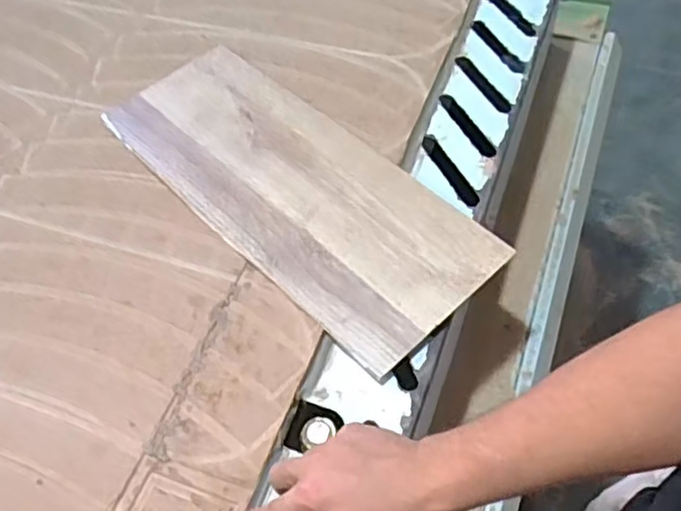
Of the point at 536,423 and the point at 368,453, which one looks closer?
the point at 536,423

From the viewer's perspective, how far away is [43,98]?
3.061 ft

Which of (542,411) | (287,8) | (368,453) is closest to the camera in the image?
(542,411)

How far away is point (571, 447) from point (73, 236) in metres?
0.599

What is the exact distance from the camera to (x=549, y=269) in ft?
2.883

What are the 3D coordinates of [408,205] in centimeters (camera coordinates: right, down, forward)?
(7.8, -5.7, 76.6)

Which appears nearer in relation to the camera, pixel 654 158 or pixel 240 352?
pixel 240 352

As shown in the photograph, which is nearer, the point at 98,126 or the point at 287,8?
the point at 98,126

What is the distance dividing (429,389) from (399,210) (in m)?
0.217

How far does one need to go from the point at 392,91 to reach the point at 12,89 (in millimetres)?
532

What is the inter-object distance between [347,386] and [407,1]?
60.7cm

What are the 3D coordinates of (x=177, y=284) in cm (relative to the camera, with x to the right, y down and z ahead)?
(-17.8, 3.2, 73.4)

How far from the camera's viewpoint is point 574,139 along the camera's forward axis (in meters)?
1.025

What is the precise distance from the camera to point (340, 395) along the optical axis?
0.658 metres

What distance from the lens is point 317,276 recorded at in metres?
0.721

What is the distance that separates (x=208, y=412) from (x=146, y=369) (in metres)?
0.087

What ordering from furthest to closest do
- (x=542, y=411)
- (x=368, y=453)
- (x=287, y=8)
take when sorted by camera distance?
(x=287, y=8) > (x=368, y=453) > (x=542, y=411)

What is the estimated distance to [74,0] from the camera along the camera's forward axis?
3.453 feet

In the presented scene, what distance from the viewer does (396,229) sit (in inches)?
29.52

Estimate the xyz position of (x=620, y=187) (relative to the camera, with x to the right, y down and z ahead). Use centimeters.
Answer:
(76.9, -18.8, 183.2)

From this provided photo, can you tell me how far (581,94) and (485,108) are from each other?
0.284 metres

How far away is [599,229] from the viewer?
5.822 ft

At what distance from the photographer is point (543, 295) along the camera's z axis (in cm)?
85.7
